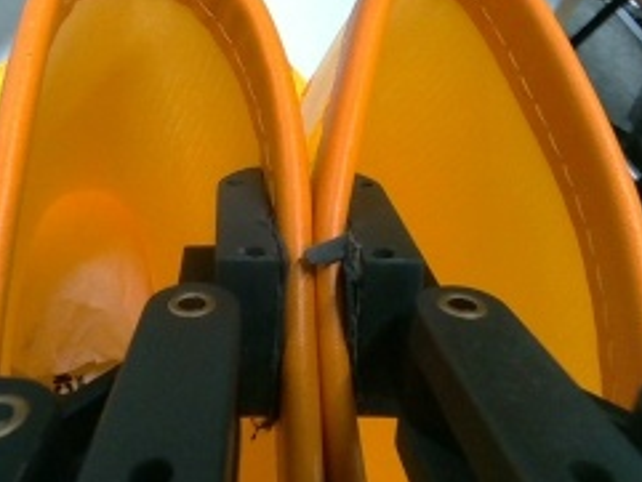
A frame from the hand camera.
The estimated distance from the spot at [419, 171] to the boots @ [310, 227] is 105 mm.
The camera is separated from the boots @ [310, 227] by 98 mm.
From the spot at [342, 129] to the spot at [534, 243] it is 113 mm.
Of the spot at [448, 190] and the spot at [291, 400], the lower depth value goes to the spot at [291, 400].
The spot at [534, 243] sits 194 mm from the camera.
